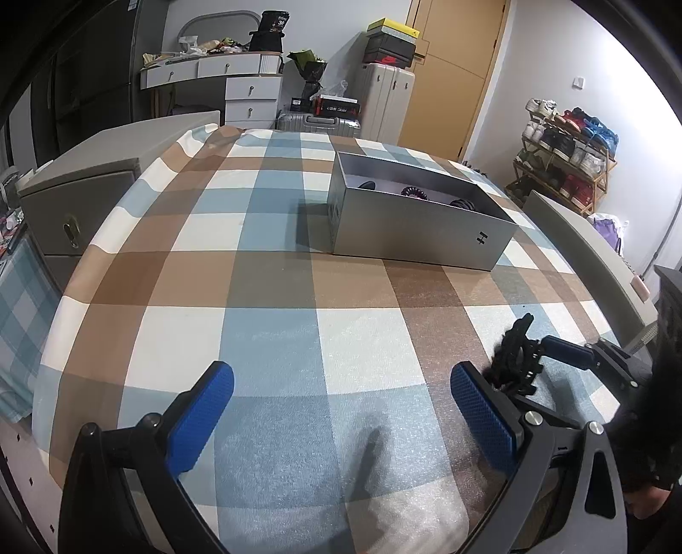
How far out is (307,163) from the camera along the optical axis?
37.7cm

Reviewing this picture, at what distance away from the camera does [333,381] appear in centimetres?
14.7

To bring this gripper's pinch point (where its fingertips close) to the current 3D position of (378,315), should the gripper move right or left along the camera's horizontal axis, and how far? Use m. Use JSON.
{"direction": "right", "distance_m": 0.027}

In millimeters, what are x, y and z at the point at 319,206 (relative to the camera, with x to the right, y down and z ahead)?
(-25, -95, 283)

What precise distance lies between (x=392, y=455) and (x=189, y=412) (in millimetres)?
106

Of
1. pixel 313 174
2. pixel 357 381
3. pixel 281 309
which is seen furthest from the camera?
pixel 313 174

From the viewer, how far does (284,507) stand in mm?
92

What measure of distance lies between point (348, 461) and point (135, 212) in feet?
1.034

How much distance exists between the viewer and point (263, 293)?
0.599ft

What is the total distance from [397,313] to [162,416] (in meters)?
0.167

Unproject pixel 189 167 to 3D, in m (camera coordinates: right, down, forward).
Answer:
(-0.233, -0.190, 0.321)

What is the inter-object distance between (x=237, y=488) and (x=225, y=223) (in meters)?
0.223

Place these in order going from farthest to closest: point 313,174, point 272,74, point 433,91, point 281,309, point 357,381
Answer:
point 433,91 > point 272,74 > point 313,174 > point 281,309 > point 357,381

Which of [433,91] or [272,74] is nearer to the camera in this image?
[272,74]

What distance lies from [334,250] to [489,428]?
0.598 feet

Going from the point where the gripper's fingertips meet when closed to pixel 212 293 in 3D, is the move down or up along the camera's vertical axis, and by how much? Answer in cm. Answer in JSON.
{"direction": "up", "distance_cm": 3.3}

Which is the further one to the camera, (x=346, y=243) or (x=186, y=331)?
(x=346, y=243)

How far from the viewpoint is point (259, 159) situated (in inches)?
14.48

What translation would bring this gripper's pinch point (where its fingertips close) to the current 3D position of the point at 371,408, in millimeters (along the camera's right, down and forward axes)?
(17, 32, 9)

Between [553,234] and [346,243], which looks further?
[553,234]

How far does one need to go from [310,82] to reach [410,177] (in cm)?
180.0

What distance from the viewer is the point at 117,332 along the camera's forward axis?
0.431 ft

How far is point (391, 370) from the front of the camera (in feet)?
0.522

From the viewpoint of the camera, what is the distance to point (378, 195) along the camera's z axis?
0.616 feet

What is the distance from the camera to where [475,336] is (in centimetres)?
19.2

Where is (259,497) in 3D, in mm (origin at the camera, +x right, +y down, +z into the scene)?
(-40, 100, 93)

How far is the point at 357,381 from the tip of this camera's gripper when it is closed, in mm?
29
